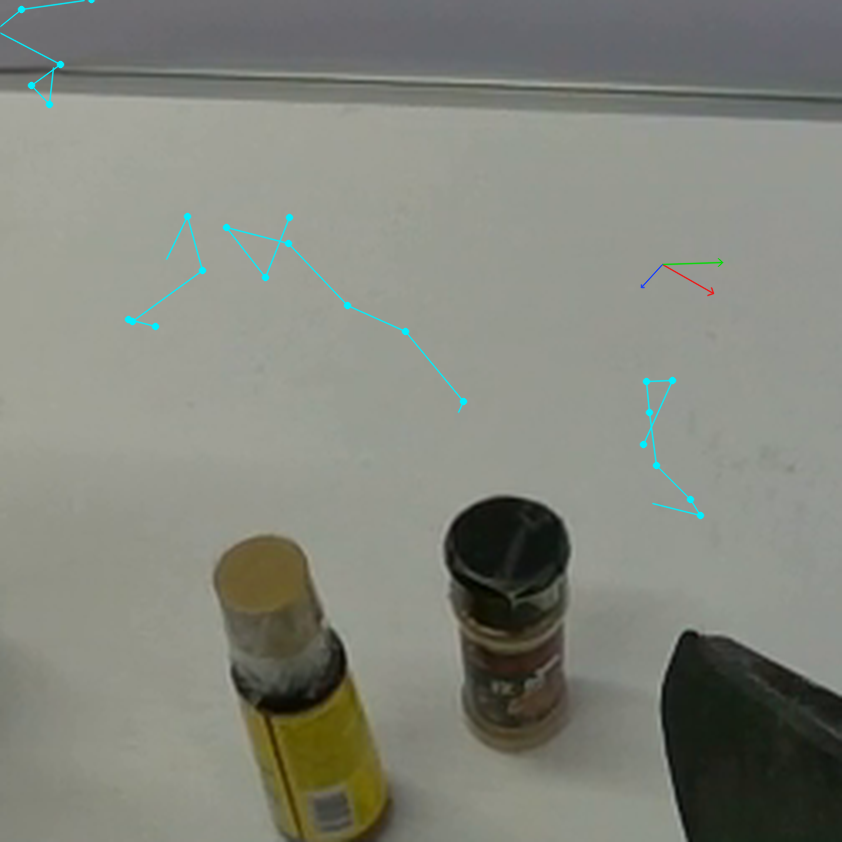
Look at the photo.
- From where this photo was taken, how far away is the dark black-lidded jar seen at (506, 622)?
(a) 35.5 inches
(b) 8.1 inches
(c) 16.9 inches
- (c)
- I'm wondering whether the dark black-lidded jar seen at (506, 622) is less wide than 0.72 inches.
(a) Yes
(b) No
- (b)
